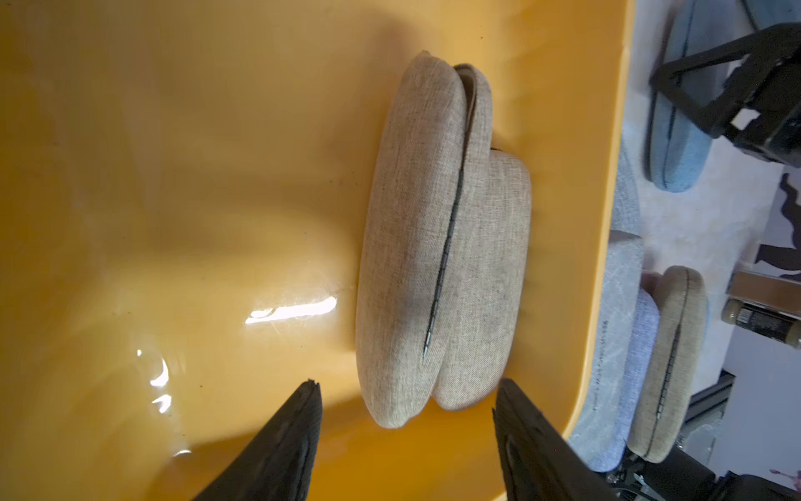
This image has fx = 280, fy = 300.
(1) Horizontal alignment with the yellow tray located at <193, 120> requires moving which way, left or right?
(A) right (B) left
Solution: (B) left
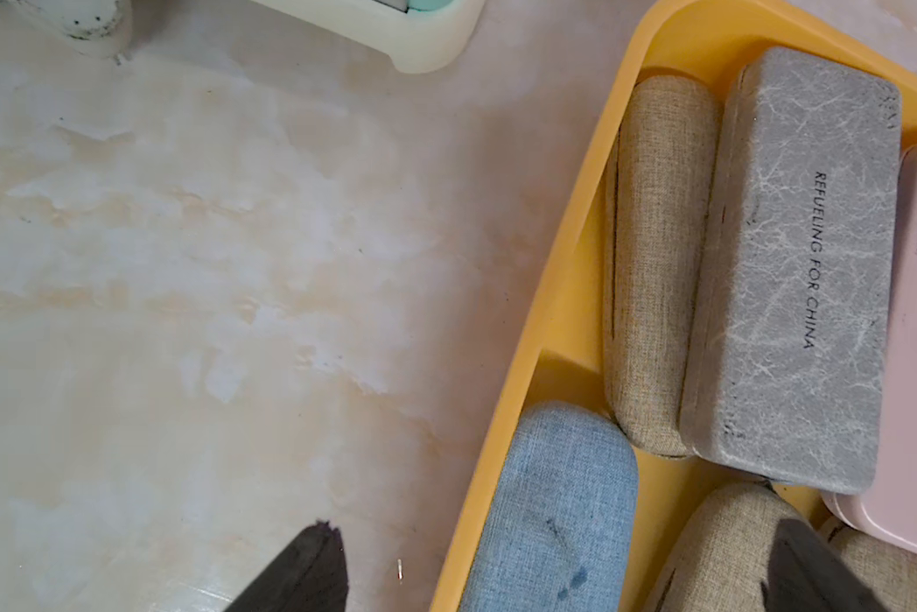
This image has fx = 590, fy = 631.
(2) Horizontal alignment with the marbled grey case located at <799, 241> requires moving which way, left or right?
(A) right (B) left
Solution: (A) right
